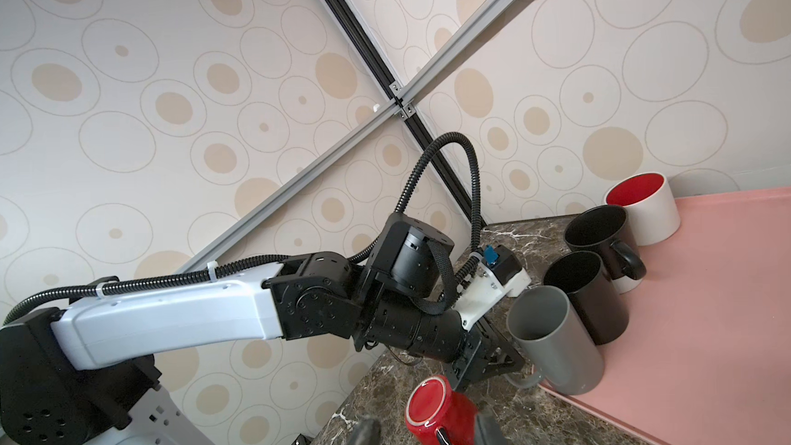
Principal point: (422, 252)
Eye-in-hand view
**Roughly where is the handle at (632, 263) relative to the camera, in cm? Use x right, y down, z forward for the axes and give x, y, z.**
26.2, 0.9, 39.0

